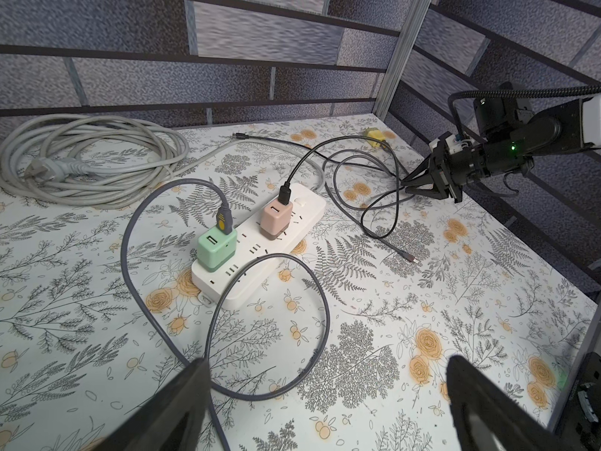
the white power strip approach depth from the gripper tips (meters): 0.23
left or right from the fingertips to the white power strip: left
